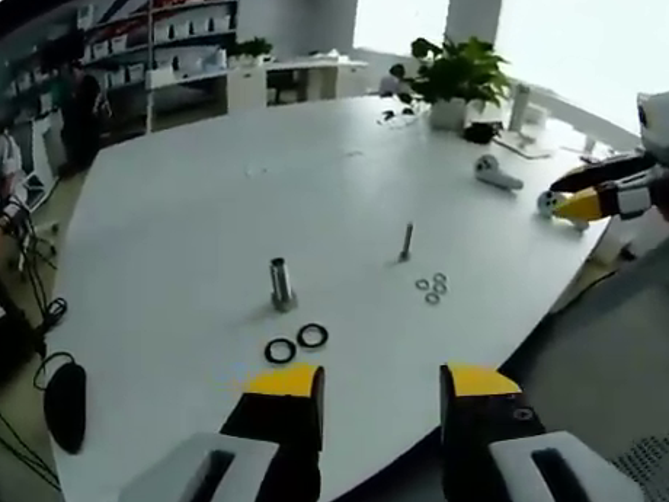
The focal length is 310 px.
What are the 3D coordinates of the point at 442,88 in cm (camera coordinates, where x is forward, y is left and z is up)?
(87.3, -34.6, 54.1)

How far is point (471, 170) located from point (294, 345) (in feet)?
2.042

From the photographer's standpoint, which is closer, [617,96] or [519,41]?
[617,96]

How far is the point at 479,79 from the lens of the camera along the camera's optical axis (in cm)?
82.3

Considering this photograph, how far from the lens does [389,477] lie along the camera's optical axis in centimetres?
22.8

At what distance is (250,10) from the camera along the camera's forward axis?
3917mm

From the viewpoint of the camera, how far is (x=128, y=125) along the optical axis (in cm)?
376.4

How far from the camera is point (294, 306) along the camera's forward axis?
1.224ft

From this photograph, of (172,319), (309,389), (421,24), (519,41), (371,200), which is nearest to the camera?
(309,389)

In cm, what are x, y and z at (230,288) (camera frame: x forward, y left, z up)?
(39.2, 13.9, -5.1)

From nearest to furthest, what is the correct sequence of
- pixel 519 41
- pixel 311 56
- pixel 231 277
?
pixel 231 277
pixel 519 41
pixel 311 56

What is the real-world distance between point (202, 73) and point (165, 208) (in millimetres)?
2750

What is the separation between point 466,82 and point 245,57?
2.925 meters

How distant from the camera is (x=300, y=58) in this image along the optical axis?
3.280 meters

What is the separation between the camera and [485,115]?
110.3 cm

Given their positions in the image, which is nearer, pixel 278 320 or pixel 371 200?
pixel 278 320

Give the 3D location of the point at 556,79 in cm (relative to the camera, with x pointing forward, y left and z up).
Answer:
(172.1, -175.2, 138.9)

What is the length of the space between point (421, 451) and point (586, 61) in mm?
2721

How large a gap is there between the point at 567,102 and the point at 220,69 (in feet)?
10.727

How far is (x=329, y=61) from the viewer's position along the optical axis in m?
2.988

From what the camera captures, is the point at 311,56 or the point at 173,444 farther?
the point at 311,56

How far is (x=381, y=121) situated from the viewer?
1.017 meters

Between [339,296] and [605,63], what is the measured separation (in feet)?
8.578
